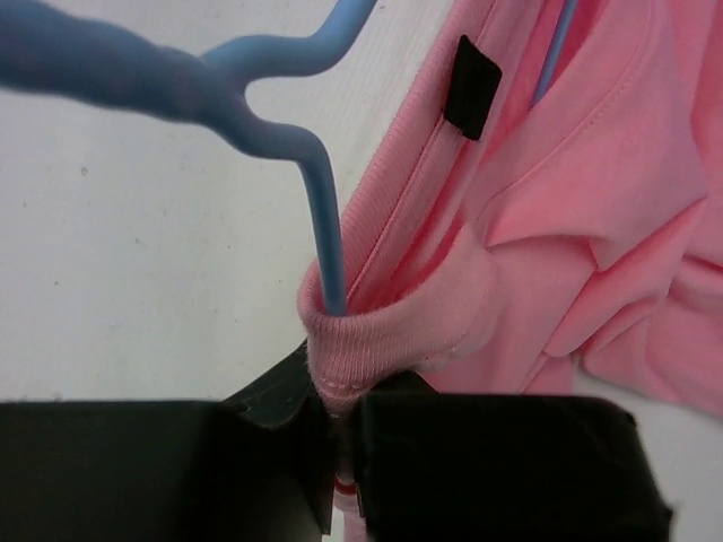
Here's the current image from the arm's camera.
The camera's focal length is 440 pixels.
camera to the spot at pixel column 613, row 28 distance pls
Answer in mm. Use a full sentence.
The distance from the camera to the spot at pixel column 613, row 28 is 158 mm.

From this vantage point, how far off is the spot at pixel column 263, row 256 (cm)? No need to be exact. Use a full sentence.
Relative to the camera, the spot at pixel column 263, row 256 sits at a depth of 29 cm.

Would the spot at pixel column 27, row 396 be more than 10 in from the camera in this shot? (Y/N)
Y

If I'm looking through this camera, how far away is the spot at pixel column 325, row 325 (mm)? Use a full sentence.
In camera coordinates, the spot at pixel column 325, row 325 has a depth of 85 mm.

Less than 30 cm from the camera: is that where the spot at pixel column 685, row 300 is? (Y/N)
Y

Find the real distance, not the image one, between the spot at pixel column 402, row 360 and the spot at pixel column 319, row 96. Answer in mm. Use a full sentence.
distance from the spot at pixel column 402, row 360 to the spot at pixel column 319, row 96 is roughly 218 mm

